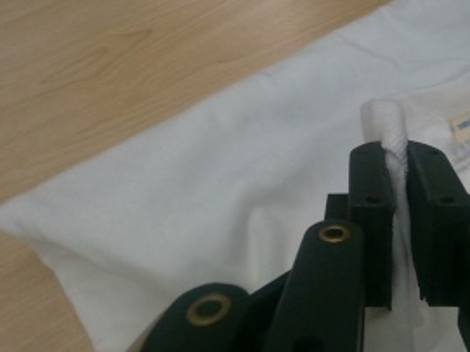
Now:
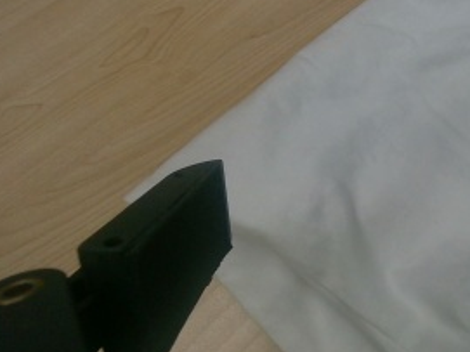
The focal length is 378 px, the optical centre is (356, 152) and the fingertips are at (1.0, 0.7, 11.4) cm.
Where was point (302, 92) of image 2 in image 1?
[253, 108]
